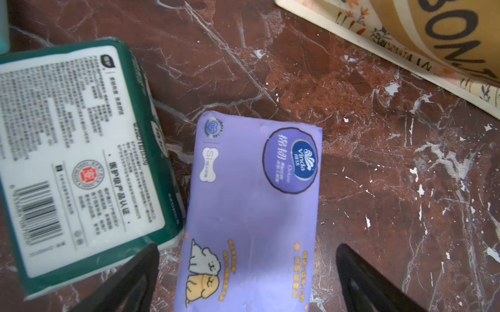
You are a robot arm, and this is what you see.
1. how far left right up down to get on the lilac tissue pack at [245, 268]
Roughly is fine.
0.00 m left and 0.03 m down should do it.
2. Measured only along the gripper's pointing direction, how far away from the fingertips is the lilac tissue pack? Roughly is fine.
About 0.01 m along the axis.
